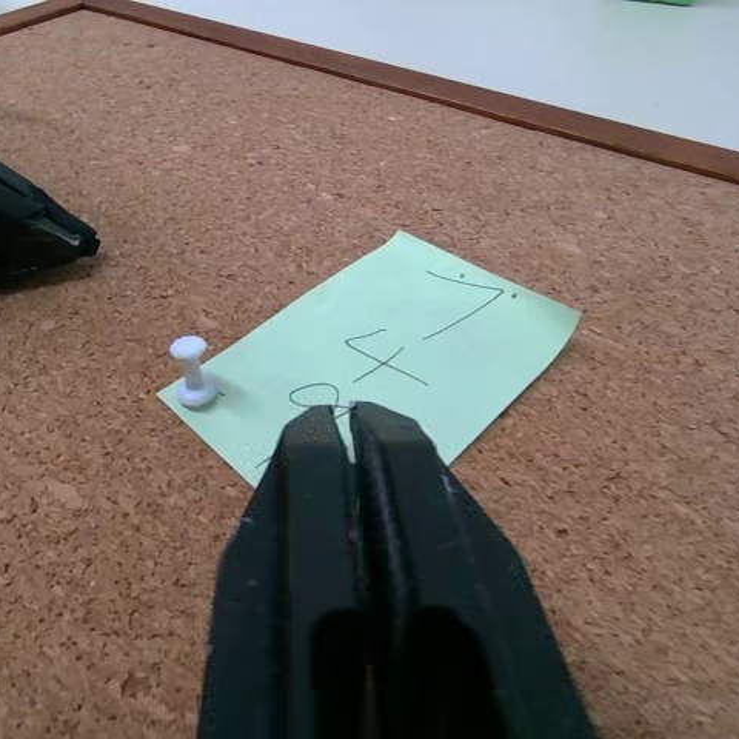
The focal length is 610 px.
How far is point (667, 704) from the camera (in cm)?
8.2
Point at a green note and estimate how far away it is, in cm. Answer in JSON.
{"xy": [417, 331], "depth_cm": 13.2}
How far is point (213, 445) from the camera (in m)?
0.11
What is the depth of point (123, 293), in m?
0.14
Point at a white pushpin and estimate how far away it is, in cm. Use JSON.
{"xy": [194, 391], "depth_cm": 11.6}
